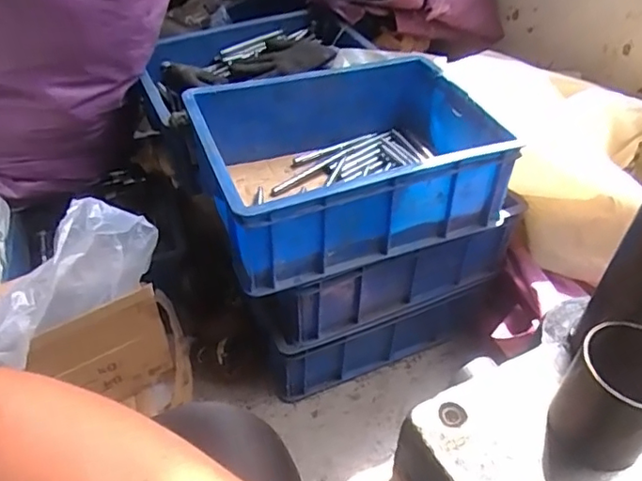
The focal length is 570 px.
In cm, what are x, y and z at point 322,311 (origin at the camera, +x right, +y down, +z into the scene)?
(0.3, 10.2, 82.1)

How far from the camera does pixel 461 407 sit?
0.442 m

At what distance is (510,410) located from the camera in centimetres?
44.5

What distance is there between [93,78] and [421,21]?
622 millimetres

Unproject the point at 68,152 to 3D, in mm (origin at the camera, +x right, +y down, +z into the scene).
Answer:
(-433, -151, 989)

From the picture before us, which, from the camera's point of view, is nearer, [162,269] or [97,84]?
[97,84]

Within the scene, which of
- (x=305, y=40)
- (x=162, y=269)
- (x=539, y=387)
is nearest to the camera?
(x=539, y=387)

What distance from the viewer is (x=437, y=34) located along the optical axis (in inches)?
45.91

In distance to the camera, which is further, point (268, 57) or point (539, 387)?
point (268, 57)

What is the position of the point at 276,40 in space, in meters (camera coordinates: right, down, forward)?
(-0.083, -0.379, 1.083)

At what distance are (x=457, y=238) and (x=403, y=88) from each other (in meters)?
0.277

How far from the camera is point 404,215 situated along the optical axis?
2.447 feet

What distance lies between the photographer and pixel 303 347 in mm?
846

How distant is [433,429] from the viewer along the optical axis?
42.8cm

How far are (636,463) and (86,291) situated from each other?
622 mm

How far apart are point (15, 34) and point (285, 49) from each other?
432 millimetres

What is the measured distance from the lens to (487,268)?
36.10 inches

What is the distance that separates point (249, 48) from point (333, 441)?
2.363 feet

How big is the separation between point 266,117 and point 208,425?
562mm

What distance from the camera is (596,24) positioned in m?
1.043

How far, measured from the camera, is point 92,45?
82.1 cm

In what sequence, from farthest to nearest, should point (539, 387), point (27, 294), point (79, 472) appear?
1. point (27, 294)
2. point (539, 387)
3. point (79, 472)

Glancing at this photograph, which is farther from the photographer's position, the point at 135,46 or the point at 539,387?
the point at 135,46
